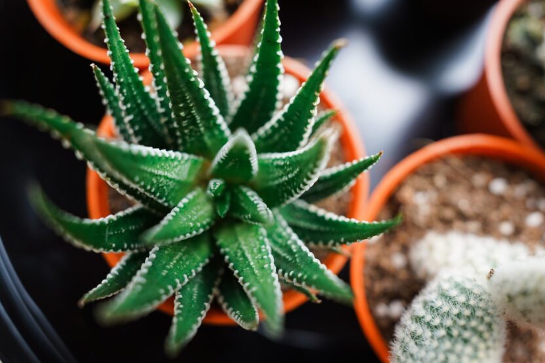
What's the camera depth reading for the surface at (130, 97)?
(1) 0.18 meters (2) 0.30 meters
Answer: 1
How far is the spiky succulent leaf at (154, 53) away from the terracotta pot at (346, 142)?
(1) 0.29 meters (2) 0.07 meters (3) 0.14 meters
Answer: 2
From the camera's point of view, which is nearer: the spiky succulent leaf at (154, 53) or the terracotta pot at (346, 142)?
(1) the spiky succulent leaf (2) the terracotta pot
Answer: 1
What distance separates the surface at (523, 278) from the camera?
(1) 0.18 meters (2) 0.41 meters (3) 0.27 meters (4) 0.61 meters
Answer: 1
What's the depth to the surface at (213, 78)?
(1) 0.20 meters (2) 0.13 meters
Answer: 1
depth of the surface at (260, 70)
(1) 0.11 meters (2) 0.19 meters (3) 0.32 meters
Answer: 2
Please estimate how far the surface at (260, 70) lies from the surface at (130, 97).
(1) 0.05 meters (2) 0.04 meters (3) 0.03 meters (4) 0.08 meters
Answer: 3
